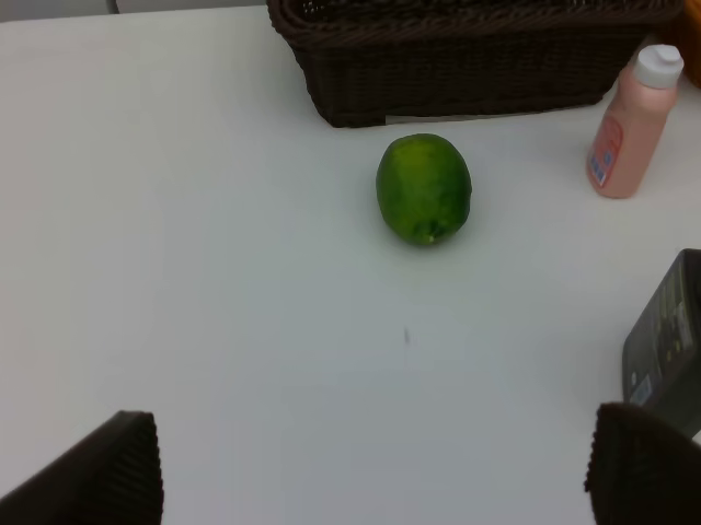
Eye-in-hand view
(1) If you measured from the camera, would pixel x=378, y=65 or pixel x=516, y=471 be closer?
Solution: pixel x=516, y=471
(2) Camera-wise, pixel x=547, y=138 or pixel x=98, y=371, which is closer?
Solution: pixel x=98, y=371
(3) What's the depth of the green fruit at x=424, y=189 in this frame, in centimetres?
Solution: 42 centimeters
